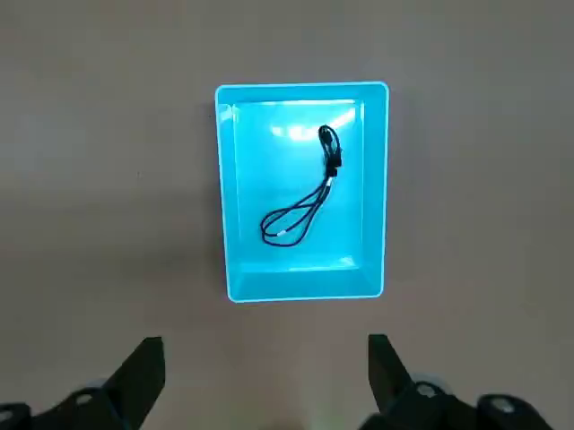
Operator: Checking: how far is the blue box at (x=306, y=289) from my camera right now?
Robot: It's 572 millimeters away.
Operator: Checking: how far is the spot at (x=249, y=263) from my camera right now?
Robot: It's 626 millimeters away.
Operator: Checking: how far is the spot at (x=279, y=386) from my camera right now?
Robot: It's 678 millimeters away.
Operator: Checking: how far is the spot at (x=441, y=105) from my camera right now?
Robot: It's 576 millimeters away.
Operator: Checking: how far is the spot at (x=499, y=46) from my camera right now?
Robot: It's 559 millimeters away.
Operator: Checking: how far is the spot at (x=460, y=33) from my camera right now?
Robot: It's 554 millimeters away.
